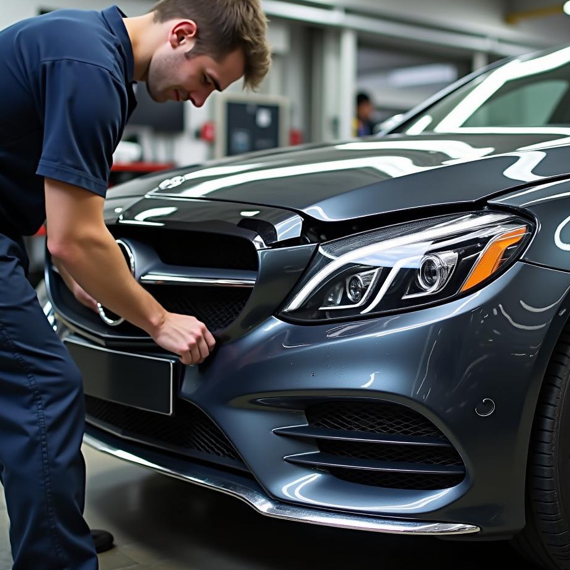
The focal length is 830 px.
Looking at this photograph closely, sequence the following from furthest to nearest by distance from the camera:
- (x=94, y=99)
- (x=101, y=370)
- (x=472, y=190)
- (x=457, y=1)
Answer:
(x=457, y=1) → (x=101, y=370) → (x=472, y=190) → (x=94, y=99)

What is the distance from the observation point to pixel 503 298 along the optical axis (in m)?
1.34

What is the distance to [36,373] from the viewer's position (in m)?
1.30

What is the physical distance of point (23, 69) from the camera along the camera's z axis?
1278 millimetres

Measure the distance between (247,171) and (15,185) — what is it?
600 mm

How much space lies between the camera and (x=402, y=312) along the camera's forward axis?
4.46 ft

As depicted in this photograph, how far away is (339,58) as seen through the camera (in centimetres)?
942

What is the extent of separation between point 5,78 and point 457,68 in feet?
35.8

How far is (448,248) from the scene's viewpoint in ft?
4.54

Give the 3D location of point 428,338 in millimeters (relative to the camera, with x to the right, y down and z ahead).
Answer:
(228, 85, 1321)

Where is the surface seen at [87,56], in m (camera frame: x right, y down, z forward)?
(-0.29, -0.34, 1.23)

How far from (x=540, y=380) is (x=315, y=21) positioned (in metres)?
8.13

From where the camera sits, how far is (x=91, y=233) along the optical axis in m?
1.29

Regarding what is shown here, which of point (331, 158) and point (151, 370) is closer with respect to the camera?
point (151, 370)

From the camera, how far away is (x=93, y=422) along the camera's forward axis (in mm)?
1845

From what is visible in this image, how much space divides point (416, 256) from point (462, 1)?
9.78 m

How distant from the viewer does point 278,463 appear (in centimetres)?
143

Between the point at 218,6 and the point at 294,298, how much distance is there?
498mm

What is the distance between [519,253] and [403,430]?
0.35 m

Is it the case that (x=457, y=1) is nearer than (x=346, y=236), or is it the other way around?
(x=346, y=236)

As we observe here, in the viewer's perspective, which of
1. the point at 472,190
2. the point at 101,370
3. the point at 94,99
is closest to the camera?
the point at 94,99

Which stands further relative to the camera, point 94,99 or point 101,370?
point 101,370

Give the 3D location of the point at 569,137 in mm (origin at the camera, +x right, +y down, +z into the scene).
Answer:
(608, -316, 1771)
